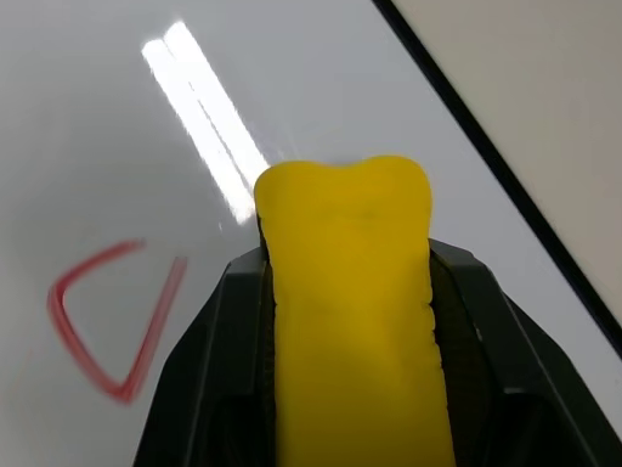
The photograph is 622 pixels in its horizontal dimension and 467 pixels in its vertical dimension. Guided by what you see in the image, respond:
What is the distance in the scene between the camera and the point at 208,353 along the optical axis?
0.212 feet

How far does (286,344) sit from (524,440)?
0.116 ft

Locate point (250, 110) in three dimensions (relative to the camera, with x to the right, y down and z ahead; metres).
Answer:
(-0.015, -0.030, 0.115)

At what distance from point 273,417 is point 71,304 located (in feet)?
0.187

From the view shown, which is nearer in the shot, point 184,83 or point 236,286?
point 236,286

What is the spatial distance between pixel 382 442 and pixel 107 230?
73mm

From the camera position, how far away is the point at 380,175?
0.093m

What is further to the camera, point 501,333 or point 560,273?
point 560,273

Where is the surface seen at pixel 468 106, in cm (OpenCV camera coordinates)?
(4.0, -3.2, 12.0)

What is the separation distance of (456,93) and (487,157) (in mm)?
18

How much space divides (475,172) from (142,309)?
0.082 metres

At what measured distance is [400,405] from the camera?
7.3cm

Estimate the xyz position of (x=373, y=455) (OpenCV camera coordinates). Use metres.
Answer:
(0.009, 0.032, 0.069)

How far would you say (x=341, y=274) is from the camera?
0.267 feet

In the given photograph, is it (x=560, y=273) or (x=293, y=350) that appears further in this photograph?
(x=560, y=273)

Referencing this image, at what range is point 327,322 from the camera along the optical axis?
0.254 ft

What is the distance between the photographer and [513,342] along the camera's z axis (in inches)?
2.66

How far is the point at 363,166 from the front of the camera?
93mm

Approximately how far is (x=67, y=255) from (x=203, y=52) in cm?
5.8

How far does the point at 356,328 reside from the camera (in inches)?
3.05

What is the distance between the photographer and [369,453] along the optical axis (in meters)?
0.069
